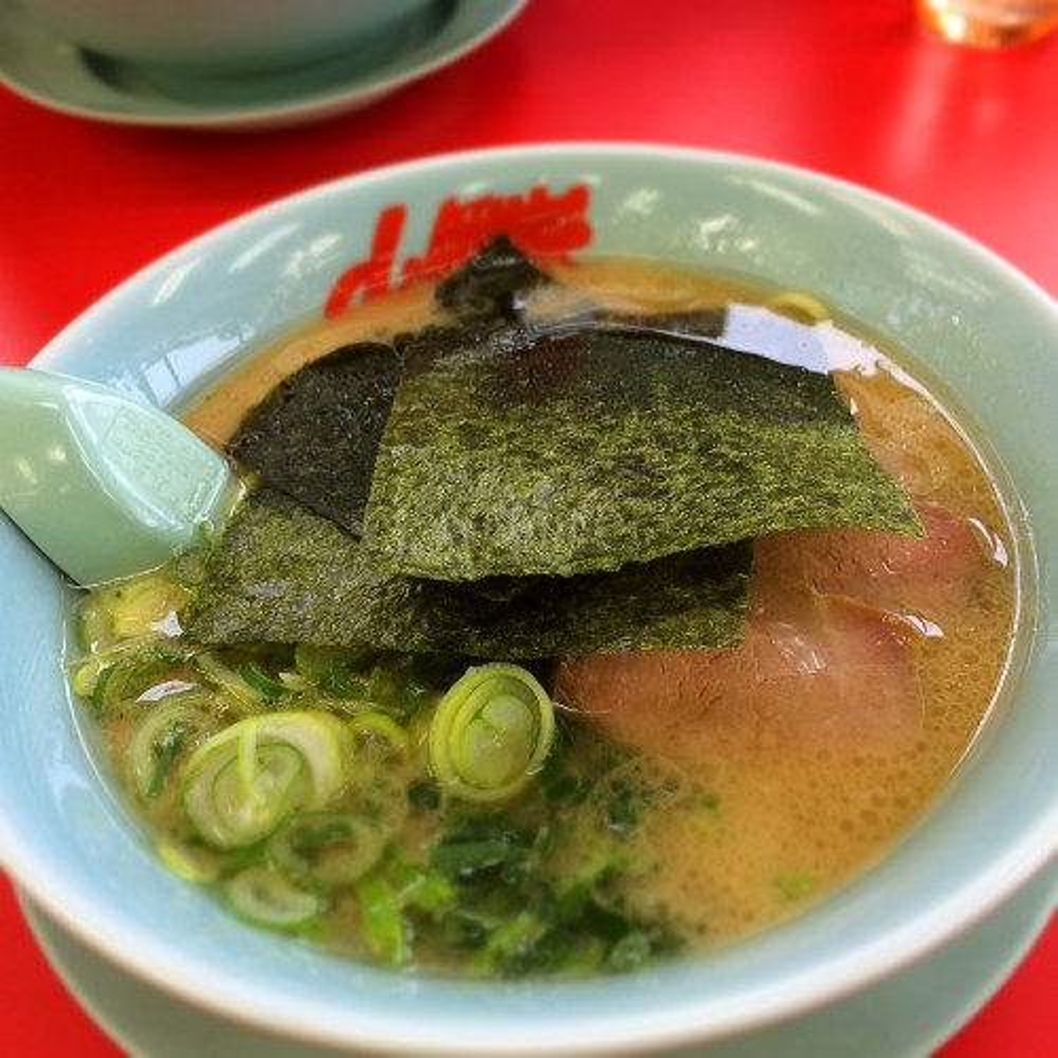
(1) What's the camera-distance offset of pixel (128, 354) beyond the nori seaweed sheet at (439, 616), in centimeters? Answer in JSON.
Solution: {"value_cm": 4.4}
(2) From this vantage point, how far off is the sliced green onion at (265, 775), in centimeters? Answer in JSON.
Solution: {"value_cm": 26.7}
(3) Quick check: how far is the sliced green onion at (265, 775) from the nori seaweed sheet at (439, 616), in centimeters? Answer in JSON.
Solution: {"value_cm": 3.8}
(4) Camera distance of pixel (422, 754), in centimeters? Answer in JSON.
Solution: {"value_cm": 27.4}
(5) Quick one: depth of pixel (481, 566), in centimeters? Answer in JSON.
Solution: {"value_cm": 27.4}
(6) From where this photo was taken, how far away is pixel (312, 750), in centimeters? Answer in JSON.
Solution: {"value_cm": 26.9}
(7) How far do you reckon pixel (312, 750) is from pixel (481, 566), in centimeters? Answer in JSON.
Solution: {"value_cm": 4.0}
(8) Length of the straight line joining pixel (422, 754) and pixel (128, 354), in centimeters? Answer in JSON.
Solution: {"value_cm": 10.5}
